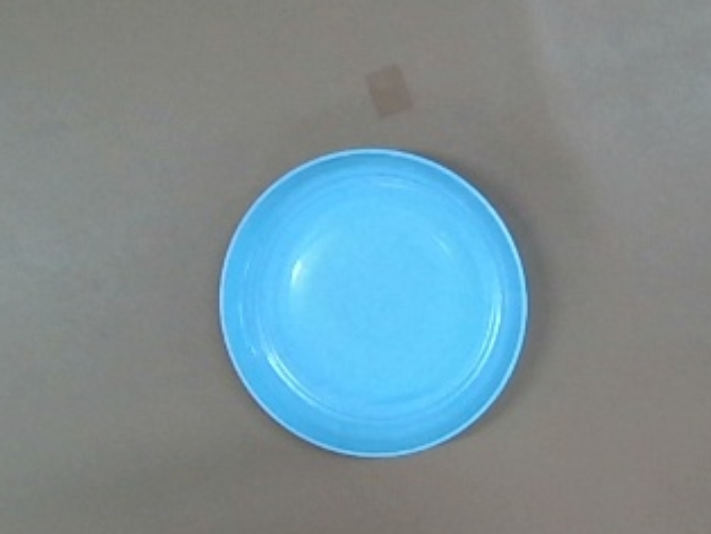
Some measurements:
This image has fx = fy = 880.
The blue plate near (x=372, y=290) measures 20 cm across.
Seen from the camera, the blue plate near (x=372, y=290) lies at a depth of 58 cm.
